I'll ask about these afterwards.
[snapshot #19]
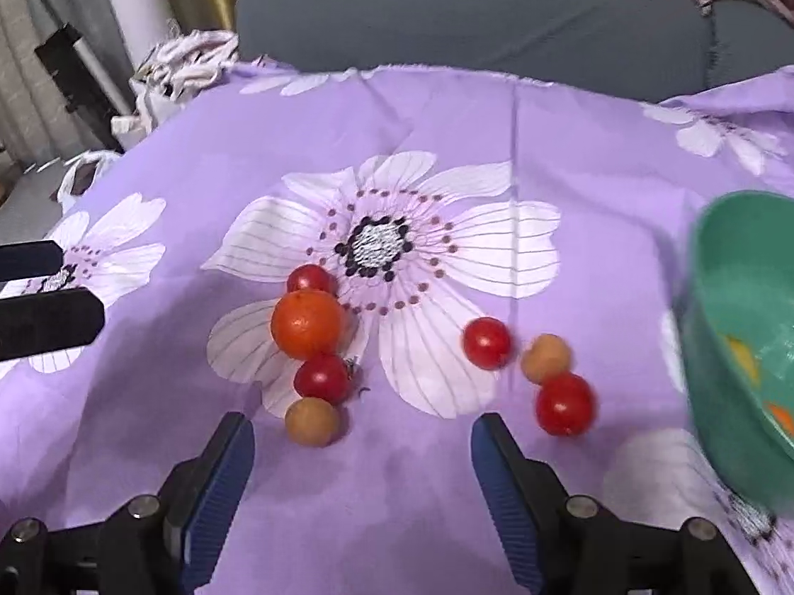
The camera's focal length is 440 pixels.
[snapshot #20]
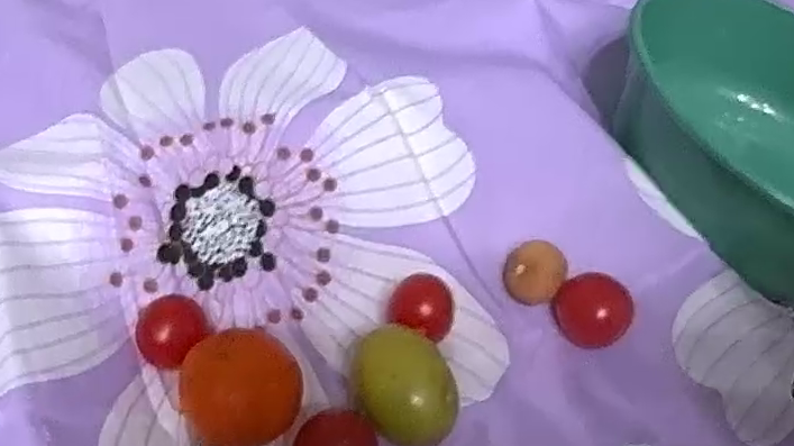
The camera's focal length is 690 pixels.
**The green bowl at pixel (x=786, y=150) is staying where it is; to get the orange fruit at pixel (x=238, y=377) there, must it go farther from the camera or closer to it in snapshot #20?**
farther

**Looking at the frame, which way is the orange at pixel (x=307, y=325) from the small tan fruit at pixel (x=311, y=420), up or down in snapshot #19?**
up

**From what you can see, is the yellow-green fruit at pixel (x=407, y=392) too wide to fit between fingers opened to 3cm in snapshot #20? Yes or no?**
Yes.

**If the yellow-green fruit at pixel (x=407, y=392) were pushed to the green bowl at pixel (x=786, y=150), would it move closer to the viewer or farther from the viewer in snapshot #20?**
farther

